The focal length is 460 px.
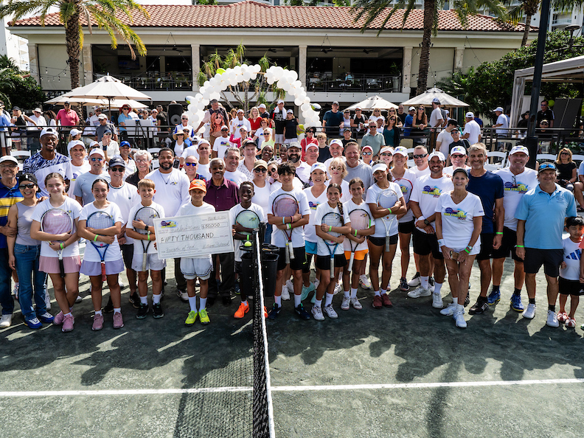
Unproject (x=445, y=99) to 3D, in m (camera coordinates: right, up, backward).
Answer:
(6.44, 5.08, -19.73)

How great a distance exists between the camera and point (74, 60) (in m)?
22.3

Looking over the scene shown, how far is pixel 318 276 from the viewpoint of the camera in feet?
21.5

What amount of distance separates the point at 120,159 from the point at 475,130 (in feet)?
37.4

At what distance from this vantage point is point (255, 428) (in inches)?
150

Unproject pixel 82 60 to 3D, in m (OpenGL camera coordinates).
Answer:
(-15.02, 11.40, -31.95)

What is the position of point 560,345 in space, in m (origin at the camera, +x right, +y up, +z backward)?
(3.27, -1.54, -5.82)

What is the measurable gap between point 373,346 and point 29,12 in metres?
23.2

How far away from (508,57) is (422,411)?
91.7 feet

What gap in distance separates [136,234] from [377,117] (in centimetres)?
1249

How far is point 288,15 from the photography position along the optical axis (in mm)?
36337

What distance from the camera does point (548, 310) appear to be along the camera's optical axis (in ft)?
21.6

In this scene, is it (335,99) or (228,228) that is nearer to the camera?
(228,228)

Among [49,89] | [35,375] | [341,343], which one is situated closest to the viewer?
[35,375]

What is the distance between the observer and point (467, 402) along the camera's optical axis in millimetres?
4562

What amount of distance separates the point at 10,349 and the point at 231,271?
3010 mm

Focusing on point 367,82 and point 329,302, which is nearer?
point 329,302

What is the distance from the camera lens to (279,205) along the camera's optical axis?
6044mm

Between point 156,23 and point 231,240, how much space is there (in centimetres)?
3129

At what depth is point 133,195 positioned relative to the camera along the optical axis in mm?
6211

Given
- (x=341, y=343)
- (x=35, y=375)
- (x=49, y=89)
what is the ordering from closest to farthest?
(x=35, y=375) → (x=341, y=343) → (x=49, y=89)

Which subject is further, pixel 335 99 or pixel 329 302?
pixel 335 99

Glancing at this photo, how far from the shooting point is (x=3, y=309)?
5.98 meters
